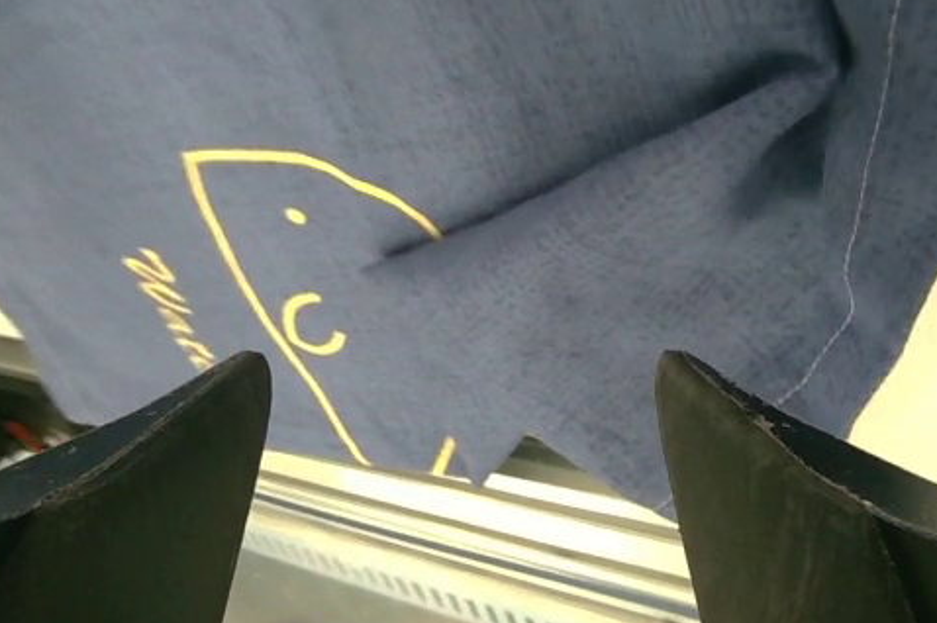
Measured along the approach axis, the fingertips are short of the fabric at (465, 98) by 8.4 centimeters.
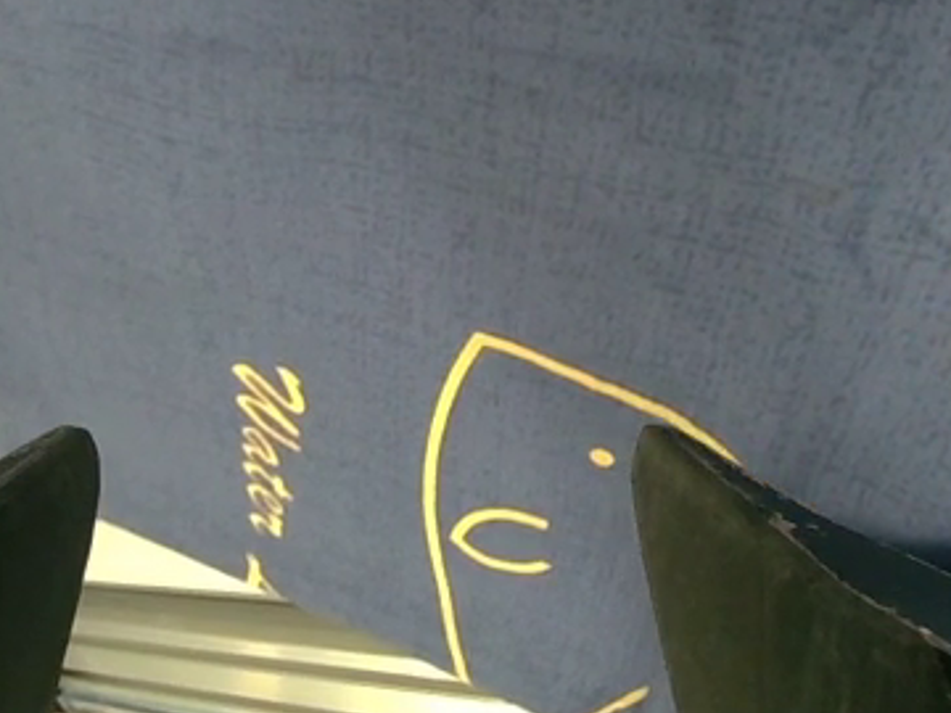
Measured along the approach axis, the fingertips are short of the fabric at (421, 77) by 11.1 centimeters.
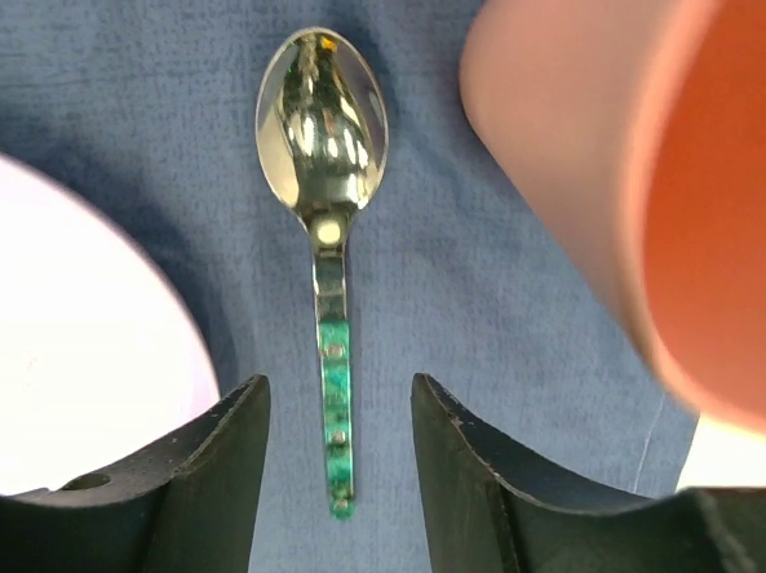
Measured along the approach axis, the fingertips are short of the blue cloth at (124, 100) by 7.5 centimeters.
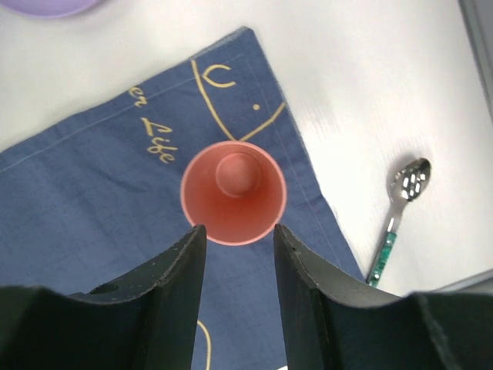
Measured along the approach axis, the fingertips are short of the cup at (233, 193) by 15.6 centimeters.
